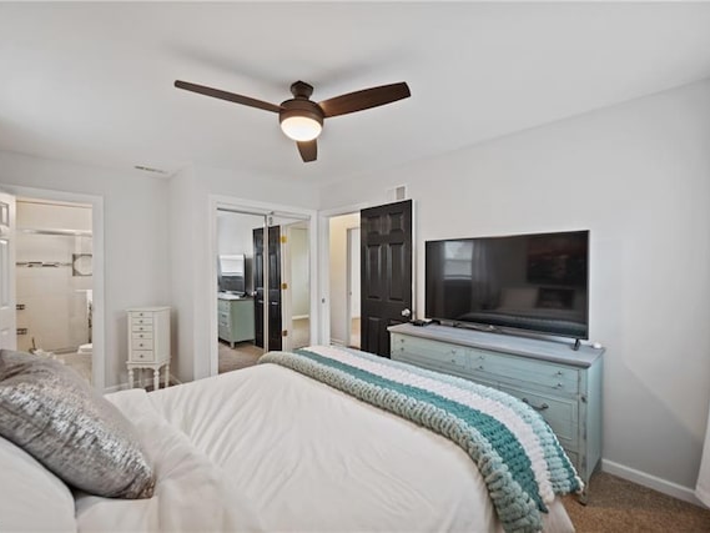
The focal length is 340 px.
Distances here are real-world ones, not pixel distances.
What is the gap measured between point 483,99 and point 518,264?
1210mm

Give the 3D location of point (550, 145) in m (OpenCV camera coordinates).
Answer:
(1.49, -0.92, 2.58)

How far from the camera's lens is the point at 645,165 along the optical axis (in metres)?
2.18

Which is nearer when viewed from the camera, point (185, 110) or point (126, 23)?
point (126, 23)

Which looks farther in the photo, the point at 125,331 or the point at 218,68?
the point at 125,331

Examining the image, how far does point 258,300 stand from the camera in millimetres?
5348

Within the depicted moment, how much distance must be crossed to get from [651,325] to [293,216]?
3698mm

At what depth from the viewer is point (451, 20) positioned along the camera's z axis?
1.53 metres

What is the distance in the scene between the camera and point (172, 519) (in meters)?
0.80

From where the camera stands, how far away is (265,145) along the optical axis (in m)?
3.01

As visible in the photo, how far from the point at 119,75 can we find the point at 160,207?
233 centimetres

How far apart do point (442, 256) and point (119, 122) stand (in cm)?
282

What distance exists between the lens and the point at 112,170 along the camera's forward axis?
3.64 meters

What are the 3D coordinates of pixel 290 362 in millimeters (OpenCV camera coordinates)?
(-420, 621, 2174)

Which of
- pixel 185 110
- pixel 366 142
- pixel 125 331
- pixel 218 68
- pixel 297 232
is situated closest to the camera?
pixel 218 68

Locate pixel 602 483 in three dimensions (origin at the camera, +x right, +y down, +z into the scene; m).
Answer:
(1.59, 1.40, 2.19)

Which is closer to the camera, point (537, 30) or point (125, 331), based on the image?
point (537, 30)

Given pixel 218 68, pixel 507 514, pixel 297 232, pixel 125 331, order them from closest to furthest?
pixel 507 514 → pixel 218 68 → pixel 125 331 → pixel 297 232

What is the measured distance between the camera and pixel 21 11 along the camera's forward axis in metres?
1.43

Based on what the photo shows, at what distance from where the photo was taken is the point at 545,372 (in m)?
2.14

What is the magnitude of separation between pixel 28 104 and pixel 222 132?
1205mm

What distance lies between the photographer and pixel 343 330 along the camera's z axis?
5.62 m

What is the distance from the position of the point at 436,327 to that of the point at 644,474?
1624 mm
